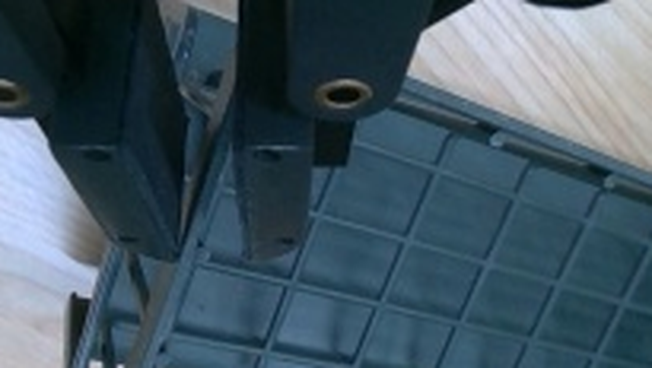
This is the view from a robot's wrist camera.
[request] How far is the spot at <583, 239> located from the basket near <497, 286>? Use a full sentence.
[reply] A string stretched from the spot at <583, 239> to the basket near <497, 286> would measure 3.1 centimetres.
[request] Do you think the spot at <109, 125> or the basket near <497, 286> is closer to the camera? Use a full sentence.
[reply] Of the two, the spot at <109, 125> and the basket near <497, 286>, the one nearest the camera is the spot at <109, 125>.
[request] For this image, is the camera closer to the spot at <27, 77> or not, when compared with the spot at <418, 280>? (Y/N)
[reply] Y.
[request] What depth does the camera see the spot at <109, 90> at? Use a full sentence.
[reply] From the lens, the spot at <109, 90> is about 7.5 centimetres away.
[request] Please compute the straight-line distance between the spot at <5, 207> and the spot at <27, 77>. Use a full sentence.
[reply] Between the spot at <5, 207> and the spot at <27, 77>, the distance is 14.7 centimetres.
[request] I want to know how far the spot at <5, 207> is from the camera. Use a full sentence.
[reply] The distance between the lens and the spot at <5, 207> is 19.8 centimetres.
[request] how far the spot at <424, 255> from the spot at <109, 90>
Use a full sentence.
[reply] The 3D distance between the spot at <424, 255> and the spot at <109, 90> comes to 14.5 centimetres.
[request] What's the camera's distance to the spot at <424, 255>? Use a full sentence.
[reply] The distance between the camera and the spot at <424, 255> comes out to 20.6 centimetres.
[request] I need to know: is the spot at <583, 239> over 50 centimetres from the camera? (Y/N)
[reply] N.
